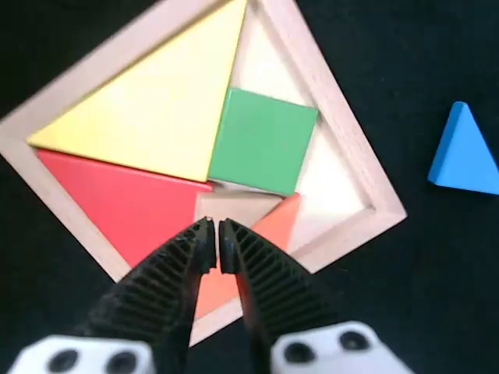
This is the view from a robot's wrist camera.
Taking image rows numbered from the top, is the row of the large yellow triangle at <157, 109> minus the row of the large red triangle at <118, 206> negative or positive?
Negative
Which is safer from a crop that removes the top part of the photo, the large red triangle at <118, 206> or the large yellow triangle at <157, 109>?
The large red triangle
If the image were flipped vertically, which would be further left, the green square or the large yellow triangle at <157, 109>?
The large yellow triangle
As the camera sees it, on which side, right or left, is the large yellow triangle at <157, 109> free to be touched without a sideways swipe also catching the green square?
Left
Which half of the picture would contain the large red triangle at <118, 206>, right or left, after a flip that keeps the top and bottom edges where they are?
Right
